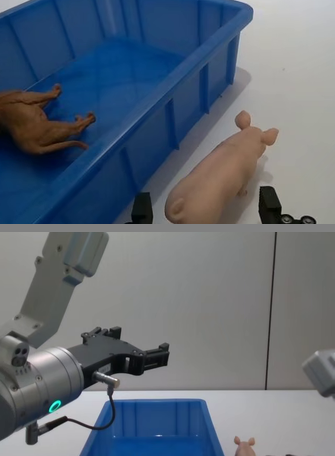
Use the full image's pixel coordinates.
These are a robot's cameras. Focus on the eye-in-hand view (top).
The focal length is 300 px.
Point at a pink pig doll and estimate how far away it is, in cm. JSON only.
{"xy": [218, 174], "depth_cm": 16.9}
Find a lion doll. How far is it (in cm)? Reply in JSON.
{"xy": [24, 119], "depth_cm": 21.3}
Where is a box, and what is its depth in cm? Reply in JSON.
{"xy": [175, 119], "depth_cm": 21.7}
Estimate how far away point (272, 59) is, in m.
0.330
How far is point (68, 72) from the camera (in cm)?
30.1
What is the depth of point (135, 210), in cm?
15.6
